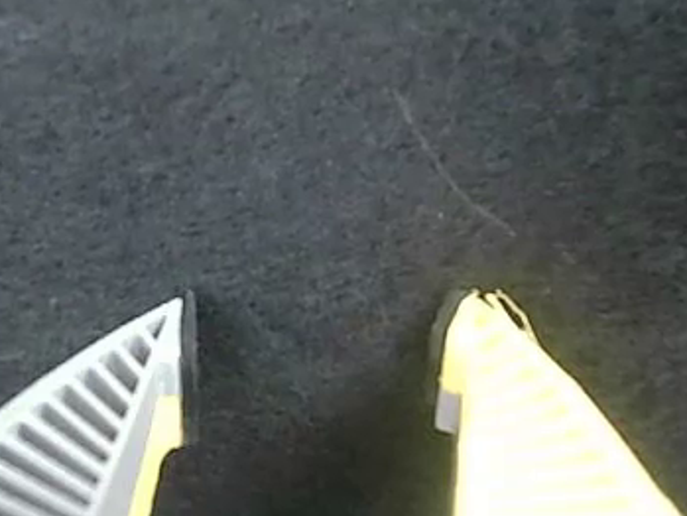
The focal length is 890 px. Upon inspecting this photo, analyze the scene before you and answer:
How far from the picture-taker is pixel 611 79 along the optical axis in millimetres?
137

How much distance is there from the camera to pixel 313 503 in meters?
0.168

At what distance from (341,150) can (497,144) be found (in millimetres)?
24

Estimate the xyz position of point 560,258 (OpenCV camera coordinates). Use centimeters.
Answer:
(3.4, 0.0, 14.9)

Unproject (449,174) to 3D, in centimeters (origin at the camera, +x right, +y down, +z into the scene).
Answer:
(1.6, -1.3, 14.2)

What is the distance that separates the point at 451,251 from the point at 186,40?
0.177 feet

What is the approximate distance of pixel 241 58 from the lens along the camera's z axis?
5.21 inches

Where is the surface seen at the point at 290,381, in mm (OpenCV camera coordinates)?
(-9, 21, 156)

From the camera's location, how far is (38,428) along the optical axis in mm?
101

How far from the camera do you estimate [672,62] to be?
13.7 centimetres

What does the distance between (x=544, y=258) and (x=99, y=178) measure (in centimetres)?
7.2

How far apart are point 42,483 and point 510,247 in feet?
0.275

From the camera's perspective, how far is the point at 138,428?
0.105 meters

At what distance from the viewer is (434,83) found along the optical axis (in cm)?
13.6

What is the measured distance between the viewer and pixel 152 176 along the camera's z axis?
13.9cm

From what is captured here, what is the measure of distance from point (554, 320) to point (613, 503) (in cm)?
6.3

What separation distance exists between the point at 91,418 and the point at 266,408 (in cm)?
5.7

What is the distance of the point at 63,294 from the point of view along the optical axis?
0.483ft
